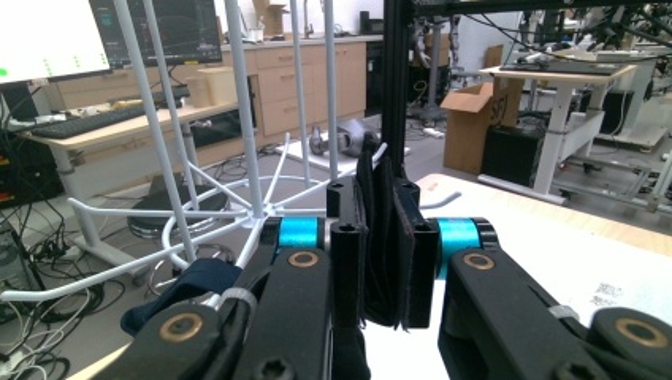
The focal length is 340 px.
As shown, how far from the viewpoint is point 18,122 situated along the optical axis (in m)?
1.221

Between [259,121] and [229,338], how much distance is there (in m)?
2.846

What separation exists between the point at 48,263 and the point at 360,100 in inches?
111.85

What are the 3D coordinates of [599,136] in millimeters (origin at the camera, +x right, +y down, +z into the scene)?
(2072, -400, 2662)

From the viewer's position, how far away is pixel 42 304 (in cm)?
127.4

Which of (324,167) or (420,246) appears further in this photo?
(324,167)

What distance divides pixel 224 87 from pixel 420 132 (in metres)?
2.158

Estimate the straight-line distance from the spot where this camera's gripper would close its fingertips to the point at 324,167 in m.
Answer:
2.318

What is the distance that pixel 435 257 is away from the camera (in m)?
0.084

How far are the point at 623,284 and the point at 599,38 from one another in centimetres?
156.4

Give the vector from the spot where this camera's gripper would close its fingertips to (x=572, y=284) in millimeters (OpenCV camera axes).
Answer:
(283, 112, 308)

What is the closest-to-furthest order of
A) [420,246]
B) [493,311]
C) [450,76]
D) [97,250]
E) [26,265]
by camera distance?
1. [493,311]
2. [420,246]
3. [26,265]
4. [97,250]
5. [450,76]

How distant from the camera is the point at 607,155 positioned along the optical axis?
7.829ft

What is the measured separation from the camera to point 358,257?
0.084m

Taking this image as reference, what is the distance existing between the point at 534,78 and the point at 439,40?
1.923 meters

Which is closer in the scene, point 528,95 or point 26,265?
point 26,265

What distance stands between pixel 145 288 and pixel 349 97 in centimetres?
259.4

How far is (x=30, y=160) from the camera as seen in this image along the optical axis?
2.006 metres

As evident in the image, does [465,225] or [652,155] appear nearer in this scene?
[465,225]

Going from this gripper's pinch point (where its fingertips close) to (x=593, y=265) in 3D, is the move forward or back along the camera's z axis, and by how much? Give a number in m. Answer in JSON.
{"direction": "forward", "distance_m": 0.342}

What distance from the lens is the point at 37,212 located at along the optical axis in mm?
1981

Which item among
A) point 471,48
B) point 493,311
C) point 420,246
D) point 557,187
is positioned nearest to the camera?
point 493,311

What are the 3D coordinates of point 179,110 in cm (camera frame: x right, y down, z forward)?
(-64.2, -32.4, 141.6)

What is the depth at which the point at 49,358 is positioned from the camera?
1089mm

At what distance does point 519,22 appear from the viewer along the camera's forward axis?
453.2 centimetres

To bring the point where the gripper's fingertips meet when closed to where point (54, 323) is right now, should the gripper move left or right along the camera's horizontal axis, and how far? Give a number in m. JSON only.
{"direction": "left", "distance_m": 1.010}

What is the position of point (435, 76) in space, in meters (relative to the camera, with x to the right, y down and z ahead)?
(1.009, -1.125, 3.458)
